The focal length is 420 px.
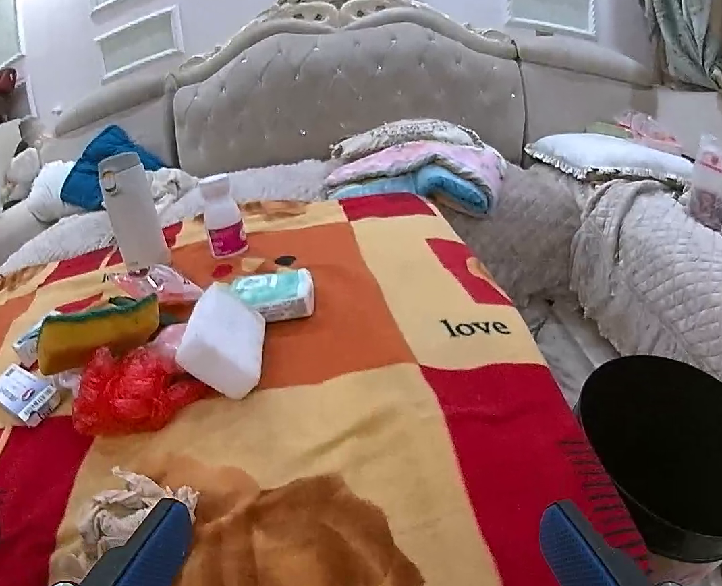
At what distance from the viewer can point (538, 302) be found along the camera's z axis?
4.140 ft

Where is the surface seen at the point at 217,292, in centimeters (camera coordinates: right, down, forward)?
(-11.4, -0.4, 32.1)

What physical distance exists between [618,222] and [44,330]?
124.2 cm

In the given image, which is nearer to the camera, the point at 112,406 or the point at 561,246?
the point at 112,406

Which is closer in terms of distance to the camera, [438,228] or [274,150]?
[438,228]

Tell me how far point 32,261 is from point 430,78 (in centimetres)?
165.3

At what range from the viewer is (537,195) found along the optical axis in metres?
1.166

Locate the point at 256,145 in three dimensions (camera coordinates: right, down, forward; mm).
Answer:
(-425, -630, 1635)

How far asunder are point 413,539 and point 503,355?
0.171 metres

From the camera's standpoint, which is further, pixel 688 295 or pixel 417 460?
pixel 688 295

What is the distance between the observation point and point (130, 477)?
0.181 m

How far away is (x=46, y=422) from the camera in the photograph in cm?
27.8

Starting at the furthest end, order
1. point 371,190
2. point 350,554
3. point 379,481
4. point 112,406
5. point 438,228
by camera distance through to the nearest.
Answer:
point 371,190
point 438,228
point 112,406
point 379,481
point 350,554

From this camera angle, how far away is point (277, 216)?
642mm

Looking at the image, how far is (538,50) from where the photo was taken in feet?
5.033

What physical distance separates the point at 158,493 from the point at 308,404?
118 mm

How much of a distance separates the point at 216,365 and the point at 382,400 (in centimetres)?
11.3

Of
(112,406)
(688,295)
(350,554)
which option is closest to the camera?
(350,554)

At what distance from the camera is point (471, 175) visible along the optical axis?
1058 millimetres

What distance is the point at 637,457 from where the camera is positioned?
1.103ft

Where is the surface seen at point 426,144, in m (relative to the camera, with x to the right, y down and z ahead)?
(0.184, -0.433, 1.139)

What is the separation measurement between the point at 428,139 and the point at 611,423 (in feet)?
3.456

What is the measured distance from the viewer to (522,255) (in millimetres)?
1186
